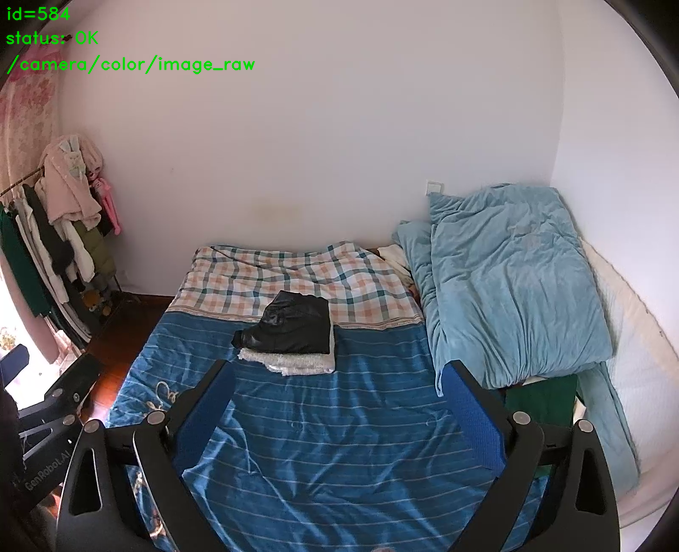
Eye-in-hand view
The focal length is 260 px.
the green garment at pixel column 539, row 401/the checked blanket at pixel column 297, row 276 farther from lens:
the checked blanket
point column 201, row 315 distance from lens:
42 in
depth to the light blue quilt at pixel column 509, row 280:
32 in
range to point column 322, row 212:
52 in
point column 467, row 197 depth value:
45 in
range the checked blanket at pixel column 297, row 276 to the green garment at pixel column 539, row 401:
44 in
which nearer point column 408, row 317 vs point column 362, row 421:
point column 362, row 421
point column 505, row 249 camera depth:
36 in
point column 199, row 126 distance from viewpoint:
42 in
